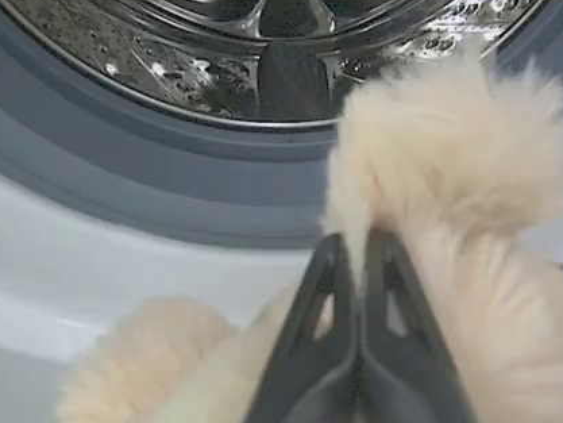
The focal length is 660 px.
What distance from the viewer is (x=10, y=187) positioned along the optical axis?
0.297 m

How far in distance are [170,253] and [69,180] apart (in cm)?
5.9

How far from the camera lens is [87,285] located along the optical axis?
1.109 feet

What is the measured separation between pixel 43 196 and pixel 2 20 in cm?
8.7

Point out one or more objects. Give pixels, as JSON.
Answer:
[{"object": "toy", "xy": [463, 147]}]

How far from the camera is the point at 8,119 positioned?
0.274 metres

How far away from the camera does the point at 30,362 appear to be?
34.3 cm

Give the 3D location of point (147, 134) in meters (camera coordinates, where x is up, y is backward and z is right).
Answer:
(0.040, -0.357, -0.070)

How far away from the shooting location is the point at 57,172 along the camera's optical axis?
0.291 m

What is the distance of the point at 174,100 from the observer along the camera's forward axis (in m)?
0.383

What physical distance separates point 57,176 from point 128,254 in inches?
2.11

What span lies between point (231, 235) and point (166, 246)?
31mm

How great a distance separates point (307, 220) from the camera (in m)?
0.315

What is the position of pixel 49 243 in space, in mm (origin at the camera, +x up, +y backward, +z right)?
(-15, -319, -106)

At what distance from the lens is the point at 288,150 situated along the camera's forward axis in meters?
0.365
